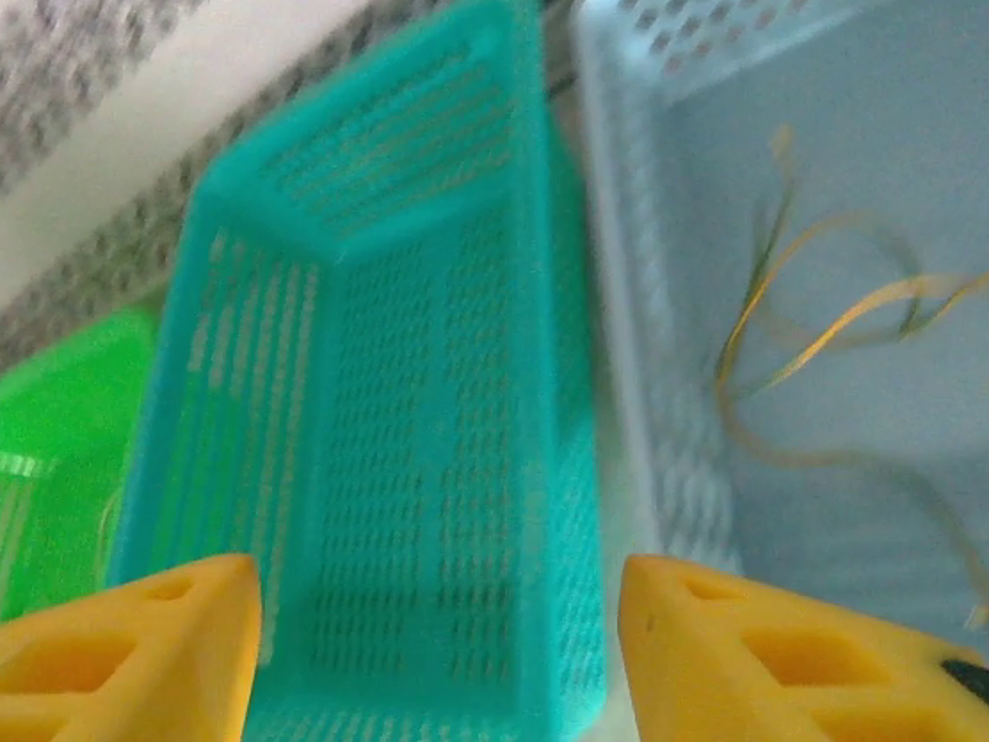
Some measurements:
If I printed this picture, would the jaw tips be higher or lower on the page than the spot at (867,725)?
In the picture, the jaw tips appear higher than the spot at (867,725).
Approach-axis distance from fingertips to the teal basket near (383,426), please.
Something like 27.9 cm.
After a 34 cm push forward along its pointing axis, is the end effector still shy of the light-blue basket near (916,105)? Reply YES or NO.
NO.
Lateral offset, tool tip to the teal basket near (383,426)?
Around 3.1 cm to the left.
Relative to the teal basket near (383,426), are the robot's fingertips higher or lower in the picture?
The robot's fingertips are lower in the picture.
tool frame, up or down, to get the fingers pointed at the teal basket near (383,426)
In the tool frame, pointing straight at the teal basket near (383,426) requires the gripper to move down.
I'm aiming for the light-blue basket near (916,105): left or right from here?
Right.
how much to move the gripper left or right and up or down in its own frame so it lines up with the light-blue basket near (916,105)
You'd move 19.8 cm to the right and 3.0 cm up.
